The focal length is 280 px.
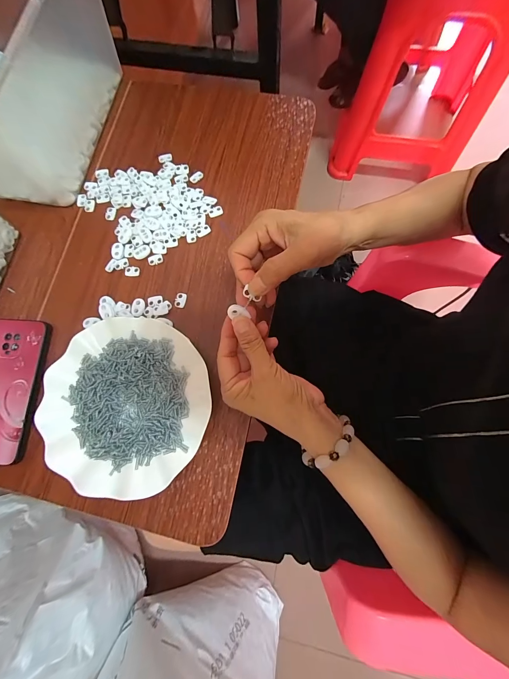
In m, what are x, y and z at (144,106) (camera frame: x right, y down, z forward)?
(-0.163, -0.344, 0.416)

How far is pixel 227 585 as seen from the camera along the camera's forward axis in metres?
0.642

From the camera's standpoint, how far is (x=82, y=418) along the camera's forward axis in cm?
30.4

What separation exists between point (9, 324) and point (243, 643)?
717mm

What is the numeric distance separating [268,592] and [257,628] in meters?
0.075

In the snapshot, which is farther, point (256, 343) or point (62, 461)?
point (62, 461)

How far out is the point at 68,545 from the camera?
533mm

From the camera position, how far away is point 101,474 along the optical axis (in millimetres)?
295

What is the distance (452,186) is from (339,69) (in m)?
0.858

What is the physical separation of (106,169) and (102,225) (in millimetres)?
84

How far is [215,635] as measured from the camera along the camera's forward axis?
551 millimetres

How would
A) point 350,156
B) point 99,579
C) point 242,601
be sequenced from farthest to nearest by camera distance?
point 350,156
point 242,601
point 99,579

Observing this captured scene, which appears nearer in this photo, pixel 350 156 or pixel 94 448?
pixel 94 448

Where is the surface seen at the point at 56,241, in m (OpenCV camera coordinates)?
(-0.271, -0.133, 0.383)

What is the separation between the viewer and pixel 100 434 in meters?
0.302

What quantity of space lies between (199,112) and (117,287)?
0.938 feet

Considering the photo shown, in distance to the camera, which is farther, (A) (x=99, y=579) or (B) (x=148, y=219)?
(A) (x=99, y=579)

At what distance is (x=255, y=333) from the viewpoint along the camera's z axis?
0.852 feet

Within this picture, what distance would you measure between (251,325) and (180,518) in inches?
8.70

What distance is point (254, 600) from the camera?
2.094ft

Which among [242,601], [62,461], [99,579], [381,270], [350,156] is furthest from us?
[350,156]

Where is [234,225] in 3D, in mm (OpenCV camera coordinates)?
(-26, -147, 365)

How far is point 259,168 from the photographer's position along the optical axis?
386mm
